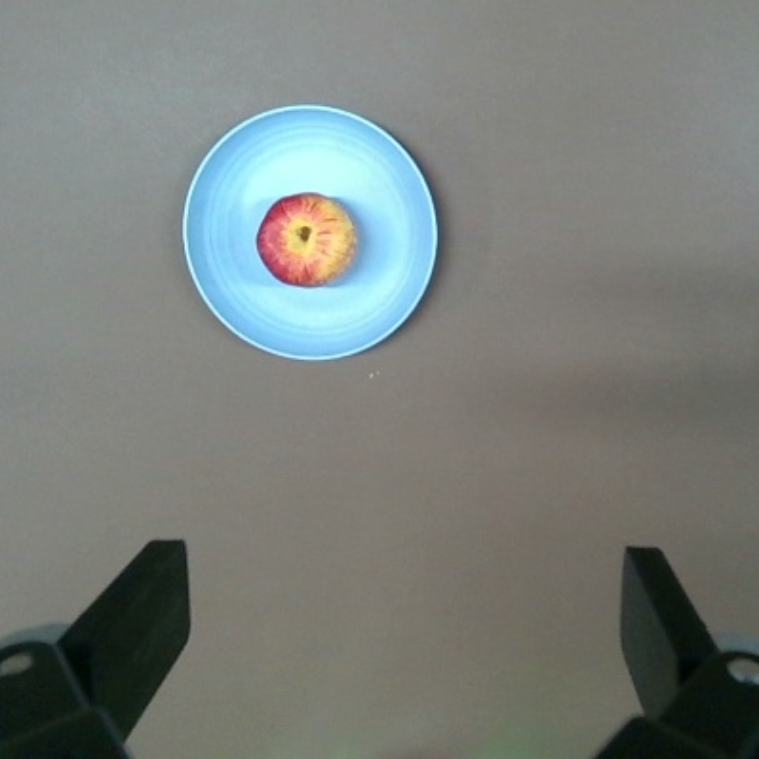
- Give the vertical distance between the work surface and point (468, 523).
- 0.0 cm.
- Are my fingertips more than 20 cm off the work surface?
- Yes.
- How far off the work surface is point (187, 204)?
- 2.5 cm.
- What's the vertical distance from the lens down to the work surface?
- 59.9 cm.
